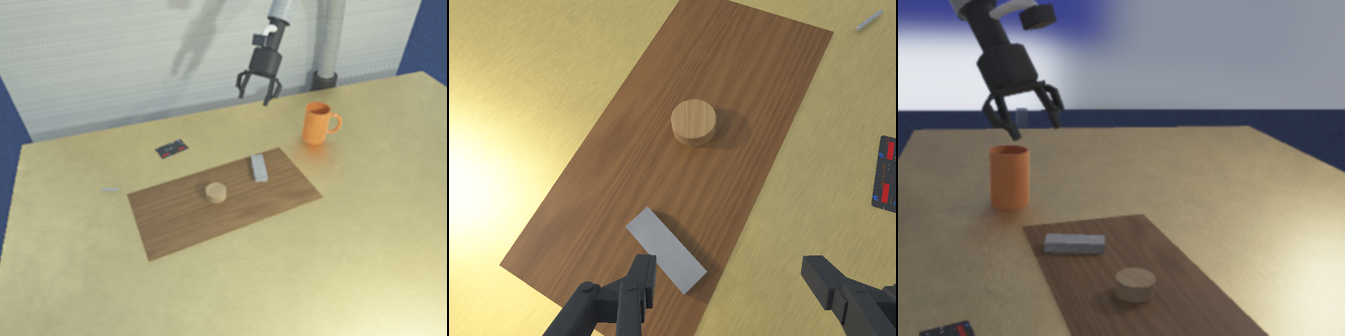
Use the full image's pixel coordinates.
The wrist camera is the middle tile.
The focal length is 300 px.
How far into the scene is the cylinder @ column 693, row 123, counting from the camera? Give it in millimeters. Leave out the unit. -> 338
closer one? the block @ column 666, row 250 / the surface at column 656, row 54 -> block @ column 666, row 250
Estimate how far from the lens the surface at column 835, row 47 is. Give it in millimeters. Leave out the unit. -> 388
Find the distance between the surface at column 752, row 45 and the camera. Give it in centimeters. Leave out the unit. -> 39.8
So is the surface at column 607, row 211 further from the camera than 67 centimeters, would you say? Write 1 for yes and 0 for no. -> 0
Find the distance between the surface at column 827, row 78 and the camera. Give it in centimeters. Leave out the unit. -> 37.2
